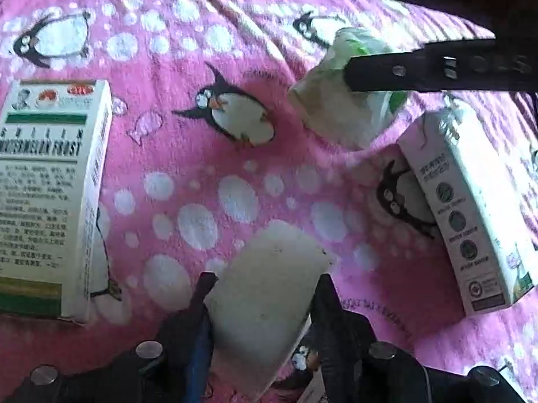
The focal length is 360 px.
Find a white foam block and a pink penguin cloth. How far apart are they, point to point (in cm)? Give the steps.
White foam block: pixel (261, 298), depth ≈ 10.5 cm
Pink penguin cloth: pixel (210, 155), depth ≈ 17.3 cm
Offset across the image ≈ 5.8 cm
Depth offset = 17.3 - 10.5 = 6.8 cm
Distance = √(offset across the image² + depth offset²) = √(5.8² + 6.8²) = 8.9 cm
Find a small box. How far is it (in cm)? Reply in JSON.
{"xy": [27, 256], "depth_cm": 10.6}
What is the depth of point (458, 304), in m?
0.180
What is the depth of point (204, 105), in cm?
18.4
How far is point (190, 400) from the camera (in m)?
0.067
